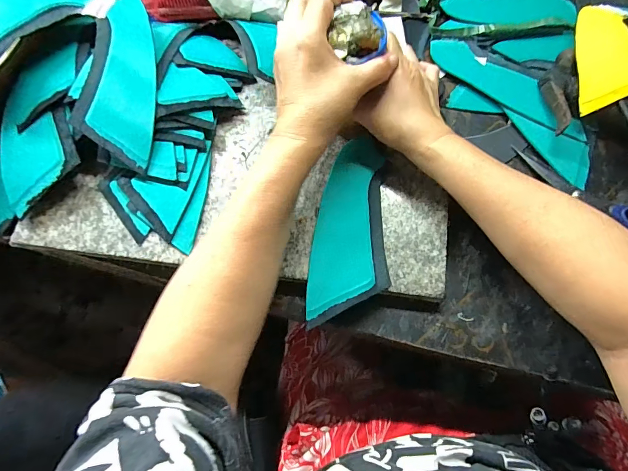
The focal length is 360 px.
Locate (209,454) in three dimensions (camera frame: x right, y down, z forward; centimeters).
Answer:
(-6.4, 13.6, 23.2)

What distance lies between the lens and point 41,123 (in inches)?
14.57

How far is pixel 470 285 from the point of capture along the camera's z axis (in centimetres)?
33.6

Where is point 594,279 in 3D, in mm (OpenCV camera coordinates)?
(191, 30, 229)

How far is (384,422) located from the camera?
405 millimetres

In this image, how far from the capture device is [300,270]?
338 mm

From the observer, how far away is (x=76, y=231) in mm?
367

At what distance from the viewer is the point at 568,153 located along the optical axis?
0.37 m

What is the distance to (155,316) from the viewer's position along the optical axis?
27.1 centimetres

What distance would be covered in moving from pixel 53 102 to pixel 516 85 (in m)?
0.48

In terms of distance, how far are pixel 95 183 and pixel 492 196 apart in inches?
14.67

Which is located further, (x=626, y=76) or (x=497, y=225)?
(x=626, y=76)

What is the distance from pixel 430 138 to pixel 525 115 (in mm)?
164

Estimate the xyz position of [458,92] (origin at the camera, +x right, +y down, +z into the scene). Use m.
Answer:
(0.171, -0.168, 0.412)

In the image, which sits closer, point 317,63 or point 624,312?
point 624,312

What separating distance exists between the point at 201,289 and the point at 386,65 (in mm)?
232

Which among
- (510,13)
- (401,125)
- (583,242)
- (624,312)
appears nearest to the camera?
(624,312)

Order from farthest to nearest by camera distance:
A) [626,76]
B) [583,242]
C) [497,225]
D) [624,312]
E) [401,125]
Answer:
[626,76]
[401,125]
[497,225]
[583,242]
[624,312]

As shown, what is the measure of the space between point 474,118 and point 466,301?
21.3cm

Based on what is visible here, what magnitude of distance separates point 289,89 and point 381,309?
209 mm

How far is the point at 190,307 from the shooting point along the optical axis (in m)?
0.26

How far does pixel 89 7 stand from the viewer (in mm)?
371

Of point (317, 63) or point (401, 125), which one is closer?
point (317, 63)
